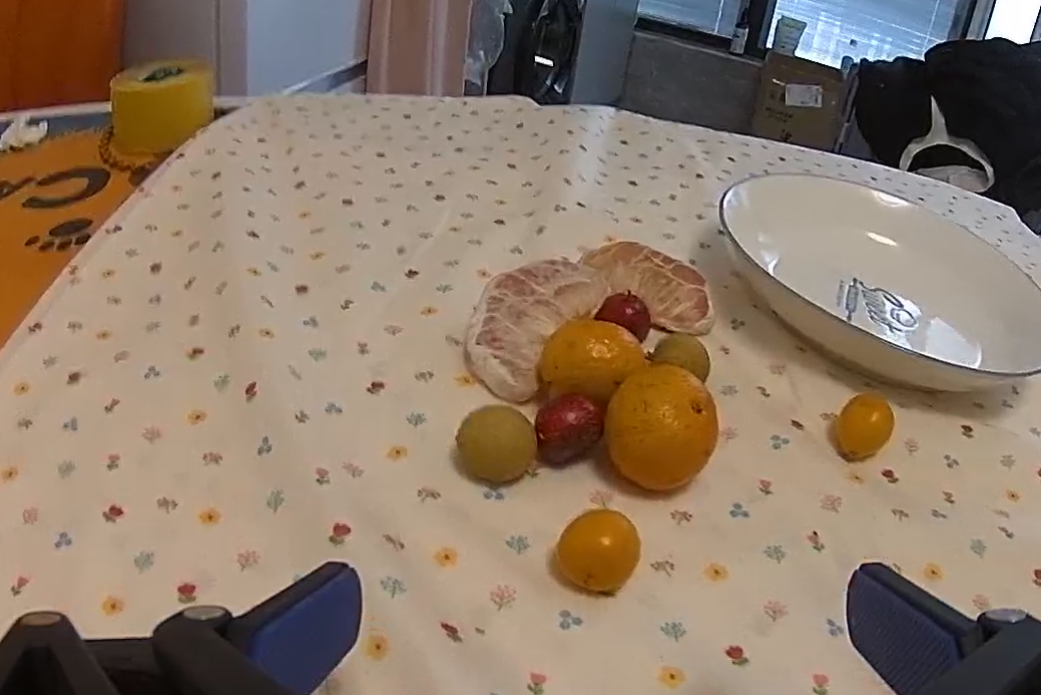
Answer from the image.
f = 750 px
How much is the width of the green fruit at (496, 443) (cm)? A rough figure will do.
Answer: about 3 centimetres
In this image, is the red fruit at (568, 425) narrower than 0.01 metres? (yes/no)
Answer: no
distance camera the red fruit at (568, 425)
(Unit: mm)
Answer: about 262 millimetres
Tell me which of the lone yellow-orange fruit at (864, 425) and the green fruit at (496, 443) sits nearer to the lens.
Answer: the green fruit
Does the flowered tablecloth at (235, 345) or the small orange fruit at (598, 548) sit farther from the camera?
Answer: the flowered tablecloth
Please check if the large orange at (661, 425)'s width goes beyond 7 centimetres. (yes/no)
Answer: no
